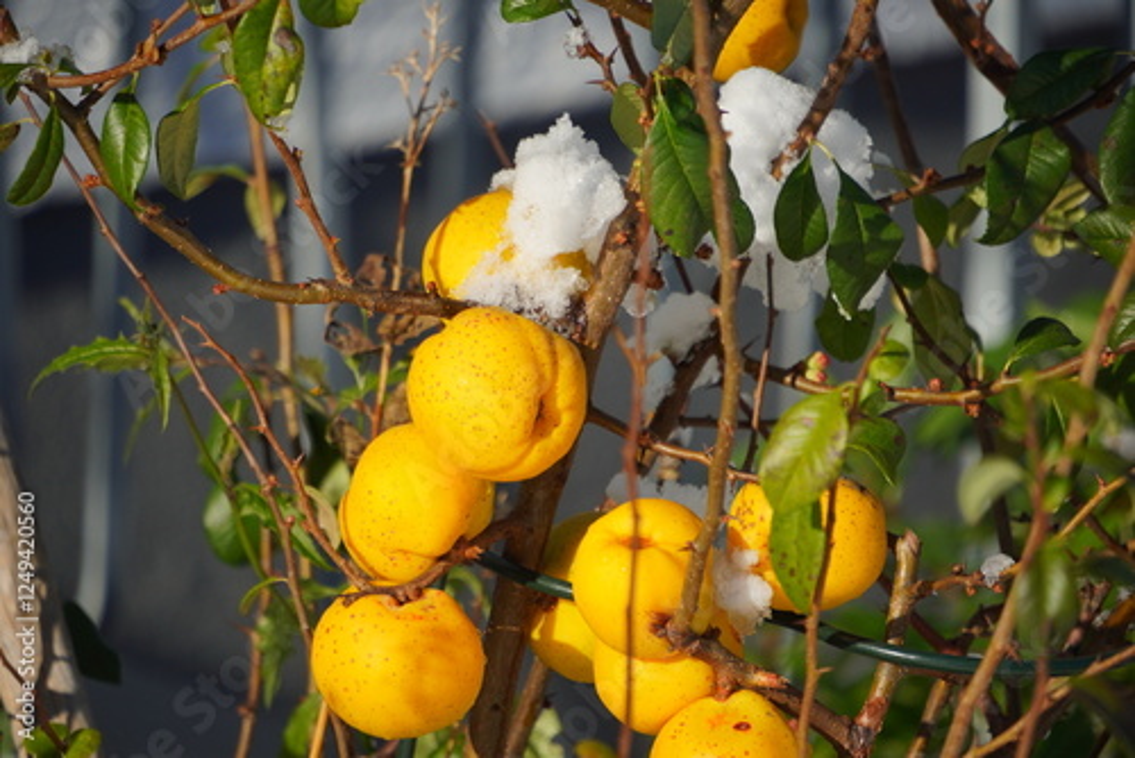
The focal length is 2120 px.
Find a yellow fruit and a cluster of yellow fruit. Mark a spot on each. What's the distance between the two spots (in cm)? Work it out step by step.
Yellow fruit: at (498, 393), depth ~ 58.3 cm
Cluster of yellow fruit: at (434, 504), depth ~ 61.3 cm
Offset in the image plane ~ 3.8 cm
Depth offset = 61.3 - 58.3 = 3.0 cm
Distance = sqrt(offset in the image plane**2 + depth offset**2) = sqrt(3.8**2 + 3.0**2) = 4.8 cm
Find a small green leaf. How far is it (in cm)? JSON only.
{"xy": [802, 489], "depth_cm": 52.8}
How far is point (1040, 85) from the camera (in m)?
0.660
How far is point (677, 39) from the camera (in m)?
0.596
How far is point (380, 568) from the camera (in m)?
0.635
